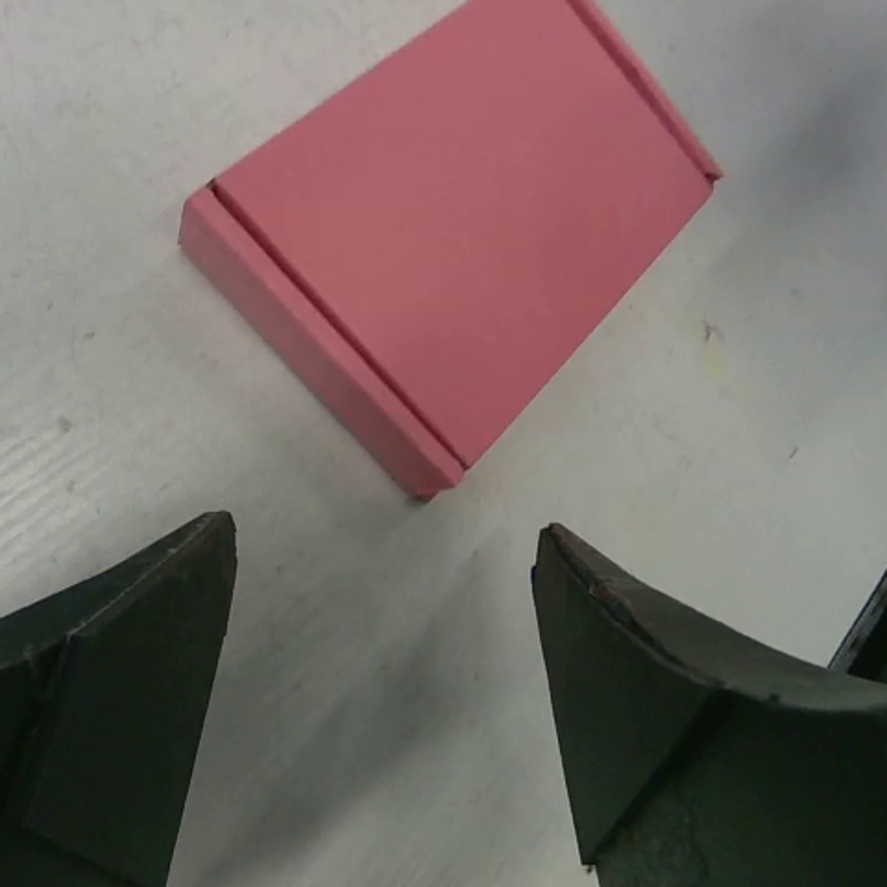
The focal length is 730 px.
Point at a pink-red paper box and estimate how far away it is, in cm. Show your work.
Location: (429, 241)
Opposite edges: (351, 84), (583, 337)
Span in the image = √((583 − 351)² + (337 − 84)²) = 343 px
Actual span ≈ 7.8 cm
Depth = focal length × actual span ÷ span in the image = 730 × 7.8 ÷ 343 = 16.6 cm
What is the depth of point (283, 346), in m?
0.165
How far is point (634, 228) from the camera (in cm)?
18.7
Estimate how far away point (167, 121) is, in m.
0.169
